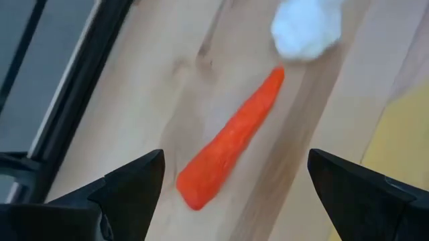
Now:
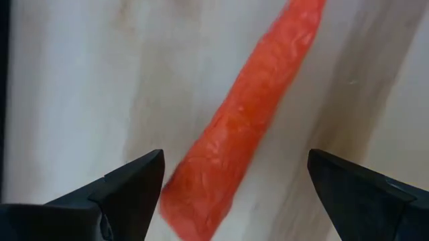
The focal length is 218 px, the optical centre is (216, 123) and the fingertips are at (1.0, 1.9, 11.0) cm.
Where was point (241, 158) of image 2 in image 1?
[228, 162]
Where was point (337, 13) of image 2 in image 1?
[288, 91]
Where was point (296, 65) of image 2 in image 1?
[263, 115]
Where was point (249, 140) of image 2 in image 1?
[234, 153]
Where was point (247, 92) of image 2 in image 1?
[235, 126]
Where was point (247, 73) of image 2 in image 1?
[236, 116]
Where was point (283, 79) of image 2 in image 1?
[255, 121]
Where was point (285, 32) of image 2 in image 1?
[258, 99]
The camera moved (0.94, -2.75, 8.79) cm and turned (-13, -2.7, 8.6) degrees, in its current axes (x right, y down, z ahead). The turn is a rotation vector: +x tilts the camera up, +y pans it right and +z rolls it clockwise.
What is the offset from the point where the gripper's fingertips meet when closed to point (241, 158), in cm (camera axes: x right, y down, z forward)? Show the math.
Same point in image 1: (228, 162)
Lens distortion: small
Without the rotation = (228, 162) rotated by (13, 2.7, -8.6) degrees = (240, 109)
Disparity in y = 109 − 158 = -49 px
Pixels from centre = 109 − 123 = -14 px
Depth = (focal length × move down − pixels from centre × move ahead) ÷ disparity = (218 × (-2.75) − (-14) × 8.79) ÷ (-49) = (-599.5 − (-123.06)) ÷ (-49) = -476.44 ÷ (-49) = 9.7 cm
Right of the camera = (x − centre x) × depth ÷ focal length = (241 − 216) × 9.7 ÷ 218 = 1.1 cm
Down from the camera = (y − centre y) × depth ÷ focal length = (158 − 123) × 9.7 ÷ 218 = 1.6 cm
Offset = (right, down, depth) − fingertips = (1.1, 1.6, 9.7) − (1.0, 1.9, 11.0) = (0.1, -0.3, -1.3) cm
If I closed now, would that point be between the fingertips? yes
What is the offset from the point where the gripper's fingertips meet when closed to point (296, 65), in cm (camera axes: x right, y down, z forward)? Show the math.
Same point in image 1: (263, 115)
Lens distortion: small
Without the rotation = (263, 115) rotated by (13, 2.7, -8.6) degrees = (270, 56)
Disparity in x = 270 − 296 = -26 px
Pixels from centre = 270 − 216 = 54 px
Depth = (focal length × move right − pixels from centre × move ahead) ÷ disparity = (218 × 0.94 − 54 × 8.79) ÷ (-26) = (204.92 − 474.66) ÷ (-26) = -269.74 ÷ (-26) = 10.4 cm
Right of the camera = (x − centre x) × depth ÷ focal length = (296 − 216) × 10.4 ÷ 218 = 3.8 cm
Down from the camera = (y − centre y) × depth ÷ focal length = (65 − 123) × 10.4 ÷ 218 = -2.8 cm
Offset = (right, down, depth) − fingertips = (3.8, -2.8, 10.4) − (1.0, 1.9, 11.0) = (2.8, -4.7, -0.6) cm
If I closed now, would that point be between the fingertips? no
